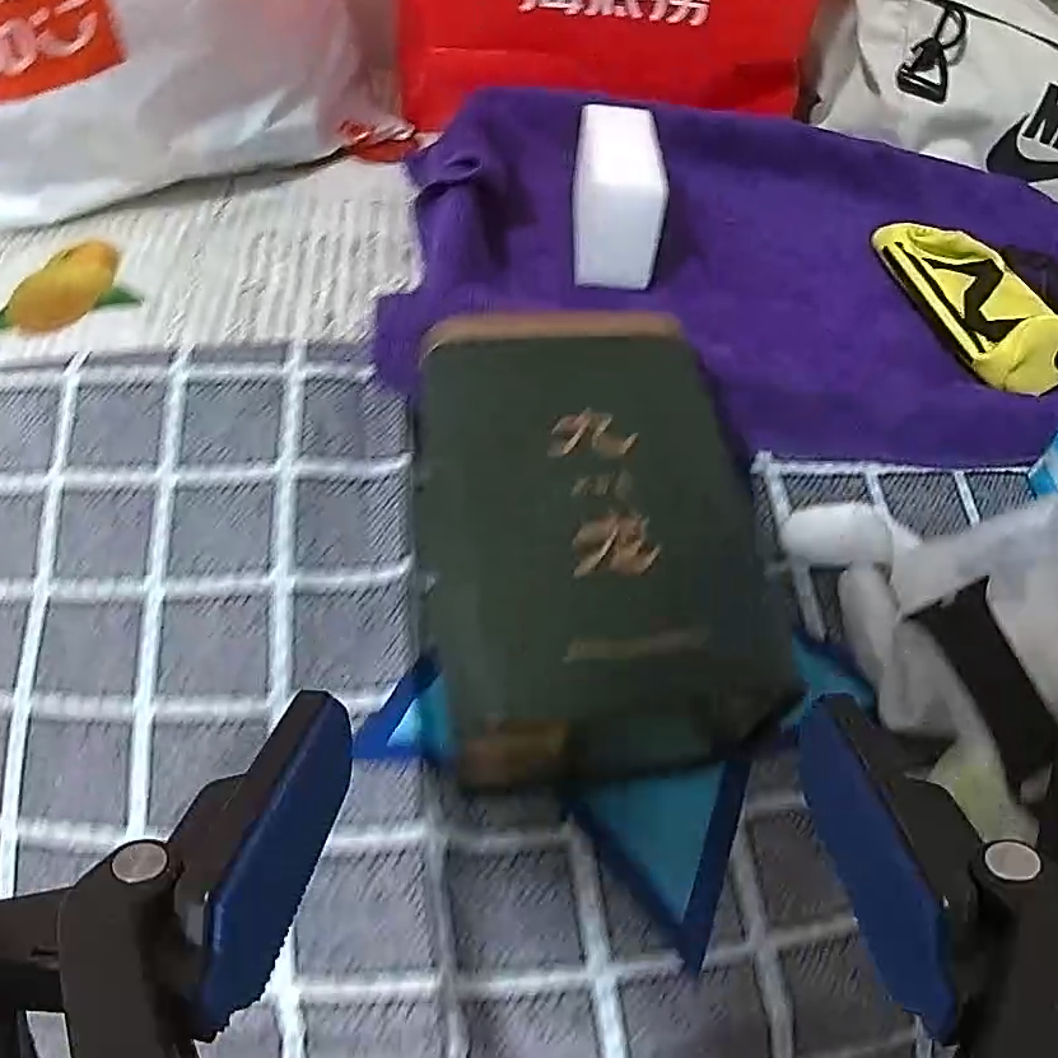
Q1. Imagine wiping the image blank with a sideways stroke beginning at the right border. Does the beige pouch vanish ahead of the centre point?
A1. Yes

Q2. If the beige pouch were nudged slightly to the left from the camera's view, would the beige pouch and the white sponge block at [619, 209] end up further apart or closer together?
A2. Closer together

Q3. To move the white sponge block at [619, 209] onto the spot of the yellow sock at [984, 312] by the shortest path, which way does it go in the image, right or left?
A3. Right

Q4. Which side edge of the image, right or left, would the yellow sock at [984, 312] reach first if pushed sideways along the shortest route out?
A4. Right

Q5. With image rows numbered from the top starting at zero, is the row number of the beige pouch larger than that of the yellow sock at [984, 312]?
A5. No

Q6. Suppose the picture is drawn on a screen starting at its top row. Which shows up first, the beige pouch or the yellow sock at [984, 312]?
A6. The beige pouch

